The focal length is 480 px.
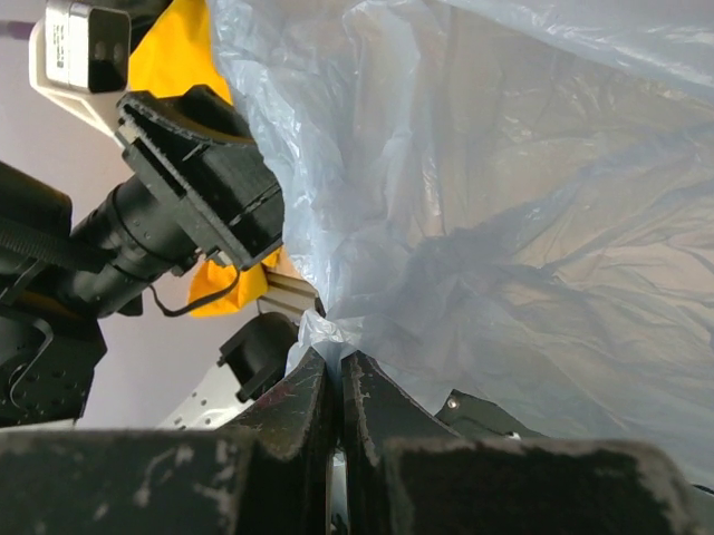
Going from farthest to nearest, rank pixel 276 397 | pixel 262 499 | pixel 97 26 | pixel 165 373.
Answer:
1. pixel 165 373
2. pixel 97 26
3. pixel 276 397
4. pixel 262 499

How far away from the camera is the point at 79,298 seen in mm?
291

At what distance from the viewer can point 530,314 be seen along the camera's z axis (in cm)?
25.3

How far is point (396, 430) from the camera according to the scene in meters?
0.075

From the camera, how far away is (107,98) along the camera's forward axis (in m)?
0.250

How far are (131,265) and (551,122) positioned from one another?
247mm

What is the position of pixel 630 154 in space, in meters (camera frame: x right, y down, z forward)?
(0.138, -0.057, 0.243)

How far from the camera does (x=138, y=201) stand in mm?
263

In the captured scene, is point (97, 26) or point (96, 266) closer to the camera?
point (97, 26)

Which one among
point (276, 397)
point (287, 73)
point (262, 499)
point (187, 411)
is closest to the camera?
point (262, 499)

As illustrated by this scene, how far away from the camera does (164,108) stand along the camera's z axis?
23.8 centimetres

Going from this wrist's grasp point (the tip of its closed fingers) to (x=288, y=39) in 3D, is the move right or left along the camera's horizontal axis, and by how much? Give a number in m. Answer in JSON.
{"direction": "left", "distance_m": 0.025}

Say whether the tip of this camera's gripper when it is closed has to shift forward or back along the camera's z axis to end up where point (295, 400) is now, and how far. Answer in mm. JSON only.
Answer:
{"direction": "back", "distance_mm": 61}

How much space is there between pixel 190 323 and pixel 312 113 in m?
0.603

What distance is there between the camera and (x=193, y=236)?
0.253 meters

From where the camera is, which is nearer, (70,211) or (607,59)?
(607,59)

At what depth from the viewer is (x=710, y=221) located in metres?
0.238

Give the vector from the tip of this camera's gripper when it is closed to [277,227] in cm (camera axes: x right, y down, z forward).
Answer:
(-3.7, -4.2, 10.5)

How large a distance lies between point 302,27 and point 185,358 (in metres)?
0.621

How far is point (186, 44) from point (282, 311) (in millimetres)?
370

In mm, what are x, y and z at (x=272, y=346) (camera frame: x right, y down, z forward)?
(-77, 72, 441)

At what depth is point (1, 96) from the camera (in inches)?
22.76

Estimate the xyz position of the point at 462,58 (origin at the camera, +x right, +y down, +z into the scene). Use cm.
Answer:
(5.4, -10.6, 24.5)

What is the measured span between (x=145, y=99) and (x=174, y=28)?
0.396m

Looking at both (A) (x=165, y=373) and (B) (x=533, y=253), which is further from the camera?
(A) (x=165, y=373)

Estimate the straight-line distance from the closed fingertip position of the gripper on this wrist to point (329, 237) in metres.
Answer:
0.038

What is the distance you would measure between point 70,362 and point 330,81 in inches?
9.19
